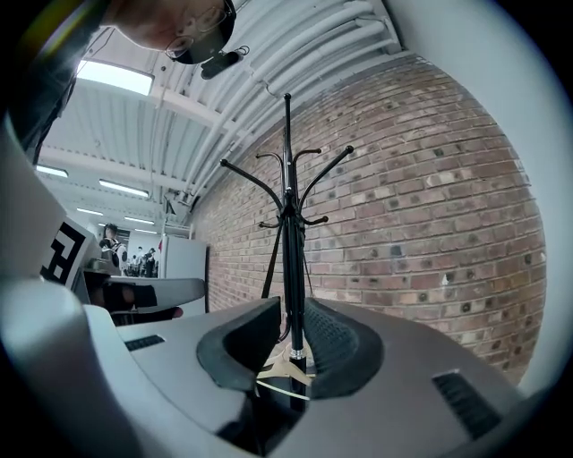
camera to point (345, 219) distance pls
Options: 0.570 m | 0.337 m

0.570 m

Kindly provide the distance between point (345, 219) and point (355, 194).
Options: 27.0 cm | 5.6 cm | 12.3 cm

12.3 cm

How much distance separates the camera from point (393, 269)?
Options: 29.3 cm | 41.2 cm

41.2 cm

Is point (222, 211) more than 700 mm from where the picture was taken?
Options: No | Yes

Yes

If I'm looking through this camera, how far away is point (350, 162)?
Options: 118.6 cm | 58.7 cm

58.7 cm

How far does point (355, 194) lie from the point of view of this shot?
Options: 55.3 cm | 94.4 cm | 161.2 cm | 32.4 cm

55.3 cm

